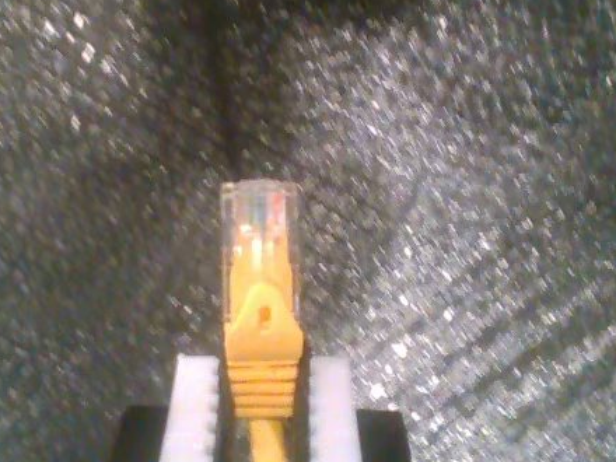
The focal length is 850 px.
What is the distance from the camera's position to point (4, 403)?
1.154 feet

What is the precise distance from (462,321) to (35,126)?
190 millimetres

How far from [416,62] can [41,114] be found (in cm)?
15.3

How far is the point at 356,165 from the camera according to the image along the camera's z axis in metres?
0.34

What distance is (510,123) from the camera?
13.52 inches

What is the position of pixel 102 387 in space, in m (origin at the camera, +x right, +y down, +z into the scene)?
(-0.084, 0.064, 0.351)

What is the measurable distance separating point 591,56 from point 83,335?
0.763 feet

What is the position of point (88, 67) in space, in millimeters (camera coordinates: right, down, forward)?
(-89, -66, 340)

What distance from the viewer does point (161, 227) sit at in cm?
34.6

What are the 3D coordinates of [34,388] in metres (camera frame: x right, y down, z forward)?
(-0.113, 0.065, 0.351)

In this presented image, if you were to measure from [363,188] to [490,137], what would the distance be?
0.05 metres

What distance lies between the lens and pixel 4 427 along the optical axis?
352 millimetres

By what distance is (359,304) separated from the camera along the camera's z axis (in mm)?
349

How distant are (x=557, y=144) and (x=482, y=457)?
129 millimetres

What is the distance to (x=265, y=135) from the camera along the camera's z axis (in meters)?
0.34

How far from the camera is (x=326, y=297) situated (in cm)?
34.9

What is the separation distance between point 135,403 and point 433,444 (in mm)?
122

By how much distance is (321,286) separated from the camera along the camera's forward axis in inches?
13.74
